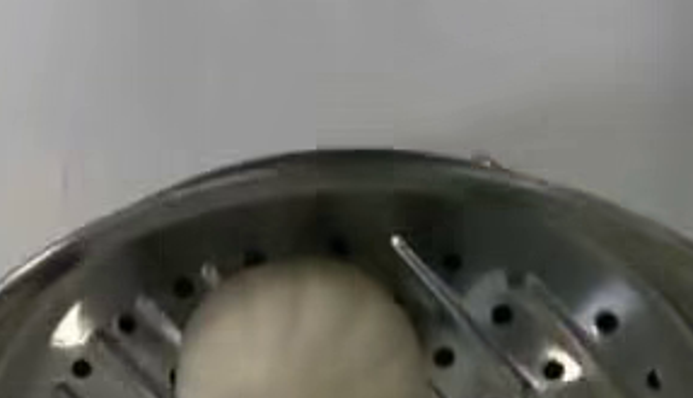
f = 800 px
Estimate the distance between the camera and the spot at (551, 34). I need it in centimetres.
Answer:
About 40.9 cm.
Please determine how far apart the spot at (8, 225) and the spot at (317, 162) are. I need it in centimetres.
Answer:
About 27.0 cm.
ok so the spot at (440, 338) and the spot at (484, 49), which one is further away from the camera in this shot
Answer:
The spot at (484, 49).
